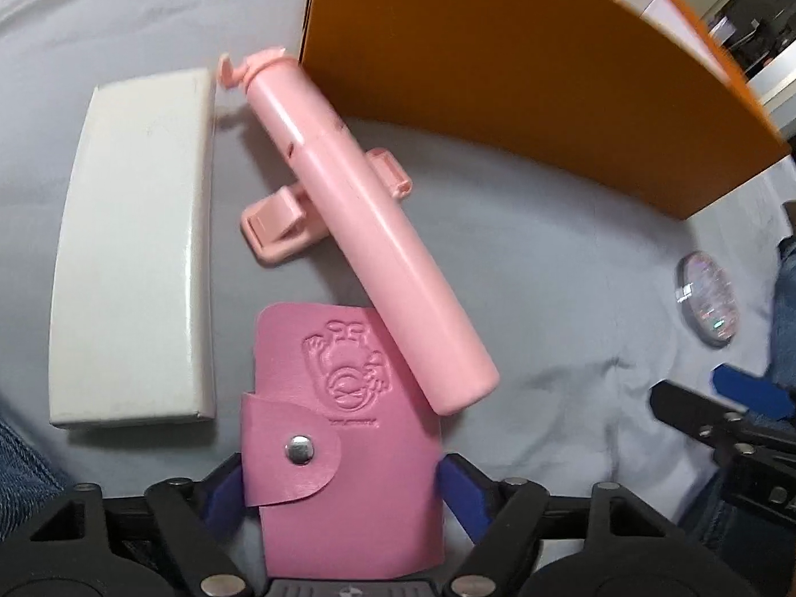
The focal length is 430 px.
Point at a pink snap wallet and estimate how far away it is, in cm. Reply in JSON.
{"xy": [339, 434], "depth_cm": 13.9}
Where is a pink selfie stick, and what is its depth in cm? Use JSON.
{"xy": [346, 194], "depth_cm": 14.7}
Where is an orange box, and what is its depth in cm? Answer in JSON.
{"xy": [548, 71], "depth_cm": 15.2}
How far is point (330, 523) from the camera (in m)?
0.133
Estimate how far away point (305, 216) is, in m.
0.163
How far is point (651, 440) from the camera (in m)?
0.193
